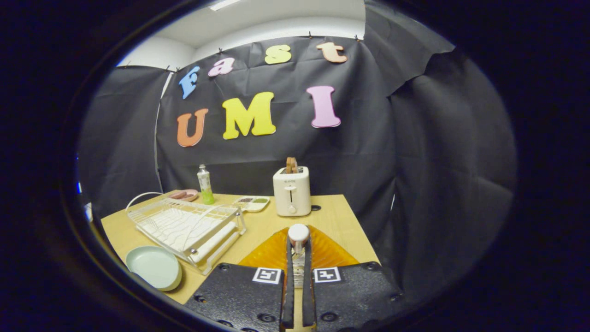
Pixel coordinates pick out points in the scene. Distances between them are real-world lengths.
(1) I want to know how far the spot at (292,156) is from the spot at (262,68). Tell me briefly.
Solution: 27.2 inches
(2) Can you see whether the wooden table seen at (339,217) or the spot at (338,66) is farther from the camera? Tell me briefly. Write NOT_FOUND for anything that's not in the picture.
Solution: Probably the spot at (338,66).
(3) I want to know how far the spot at (271,132) is from the camera. Tell me briefly.
Solution: Roughly 30.1 inches from the viewpoint.
(4) What distance separates the white toaster from the camera? Tell me briefly. Write NOT_FOUND for anything that's not in the picture.
Solution: Somewhere near 17.6 inches.
